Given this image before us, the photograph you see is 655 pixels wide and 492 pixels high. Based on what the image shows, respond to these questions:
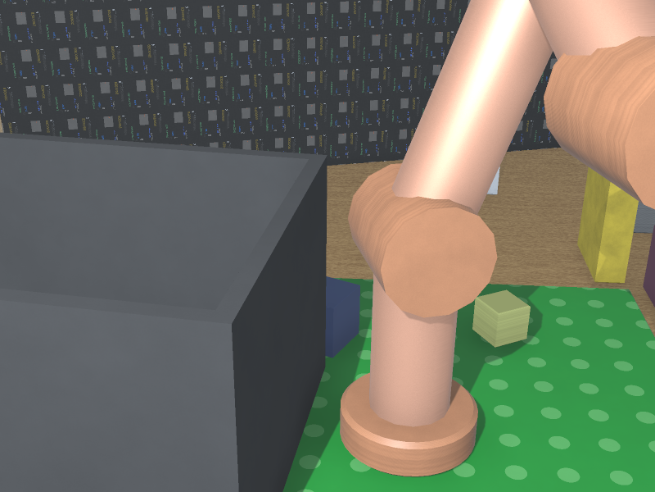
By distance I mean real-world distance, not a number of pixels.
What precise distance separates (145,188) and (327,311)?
0.694 ft

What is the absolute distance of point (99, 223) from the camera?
0.82 meters

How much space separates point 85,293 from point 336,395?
0.27 metres

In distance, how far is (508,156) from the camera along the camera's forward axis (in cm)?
428.5

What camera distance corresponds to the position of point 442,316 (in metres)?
0.67

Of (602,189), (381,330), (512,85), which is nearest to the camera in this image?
(512,85)

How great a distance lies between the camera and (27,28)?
11.644 feet

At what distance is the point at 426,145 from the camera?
2.069 ft

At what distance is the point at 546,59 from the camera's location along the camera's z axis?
61.1cm

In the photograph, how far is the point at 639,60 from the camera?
0.47 m

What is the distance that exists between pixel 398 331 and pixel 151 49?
10.712ft

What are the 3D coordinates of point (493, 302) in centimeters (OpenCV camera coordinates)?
(17.1, 5.8, 89.4)

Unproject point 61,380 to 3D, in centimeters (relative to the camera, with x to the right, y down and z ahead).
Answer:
(-16.4, 8.3, 53.4)

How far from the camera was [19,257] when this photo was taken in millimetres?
850

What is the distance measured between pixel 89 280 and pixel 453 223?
1.299 feet

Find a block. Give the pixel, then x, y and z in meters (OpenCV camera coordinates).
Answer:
[501,318], at (0.176, 0.073, 0.876)

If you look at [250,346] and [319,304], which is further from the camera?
[319,304]
